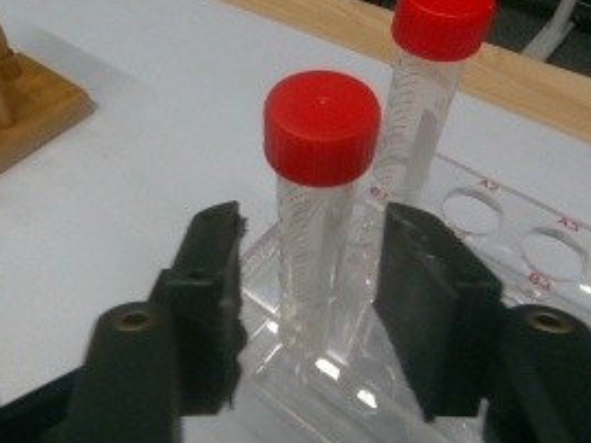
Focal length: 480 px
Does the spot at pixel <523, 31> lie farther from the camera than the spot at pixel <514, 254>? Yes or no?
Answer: yes
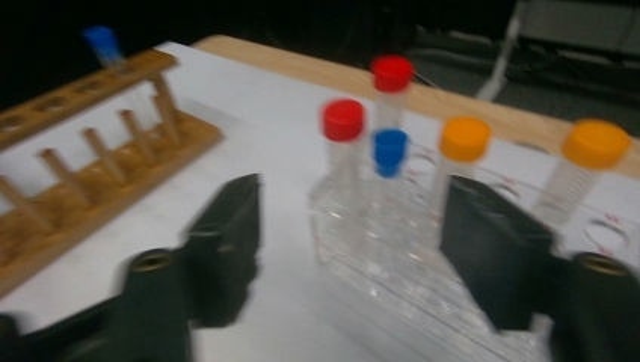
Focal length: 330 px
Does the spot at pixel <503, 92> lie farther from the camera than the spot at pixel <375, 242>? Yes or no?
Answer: yes
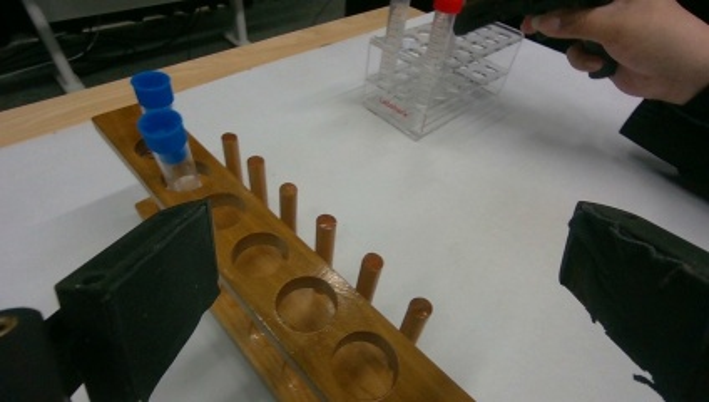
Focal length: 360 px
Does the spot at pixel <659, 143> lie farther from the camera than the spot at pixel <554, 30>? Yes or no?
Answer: yes
